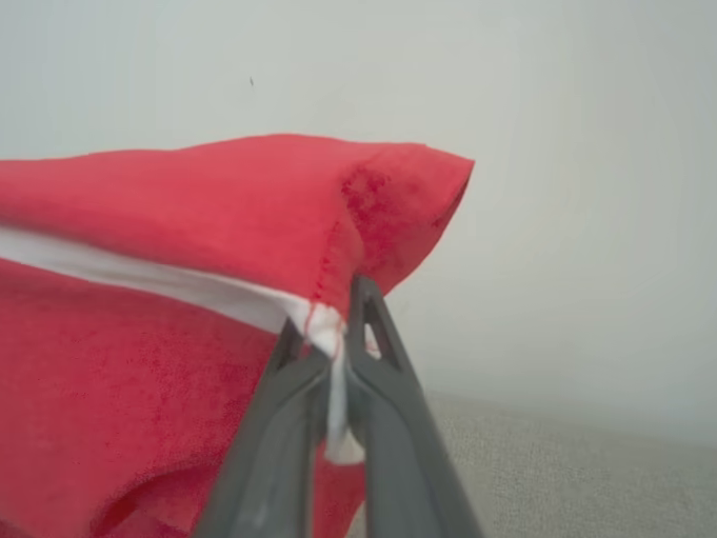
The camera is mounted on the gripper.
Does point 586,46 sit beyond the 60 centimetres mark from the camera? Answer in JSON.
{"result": false}
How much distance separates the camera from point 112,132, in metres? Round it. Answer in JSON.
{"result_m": 0.59}
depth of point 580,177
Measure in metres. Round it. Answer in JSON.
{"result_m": 0.46}
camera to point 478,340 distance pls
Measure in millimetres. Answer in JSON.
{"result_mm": 554}
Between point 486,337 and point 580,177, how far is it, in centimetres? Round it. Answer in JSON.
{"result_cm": 19}
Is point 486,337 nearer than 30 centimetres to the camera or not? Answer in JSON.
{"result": false}
